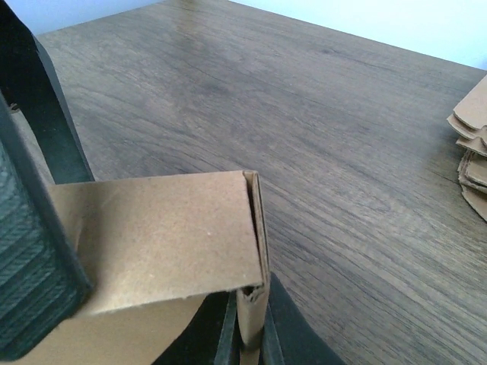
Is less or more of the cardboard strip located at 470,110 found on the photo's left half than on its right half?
less
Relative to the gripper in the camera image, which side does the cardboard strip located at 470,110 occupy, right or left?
right
